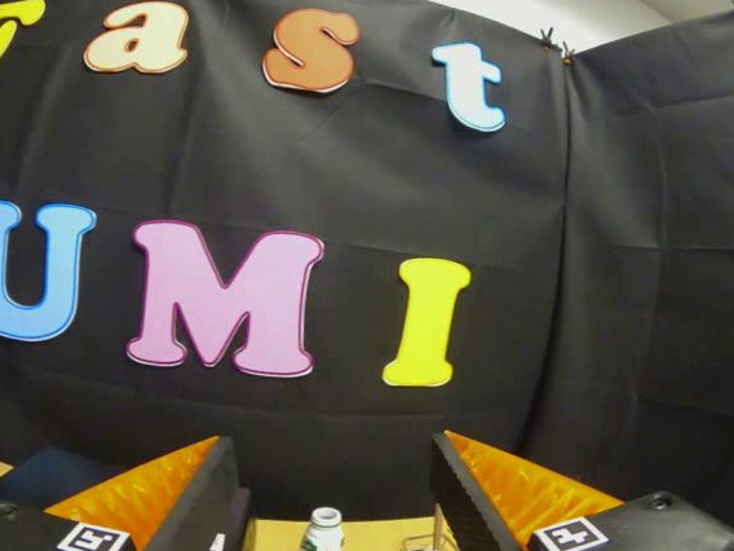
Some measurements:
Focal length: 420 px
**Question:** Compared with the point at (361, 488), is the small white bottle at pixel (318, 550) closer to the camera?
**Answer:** Yes.

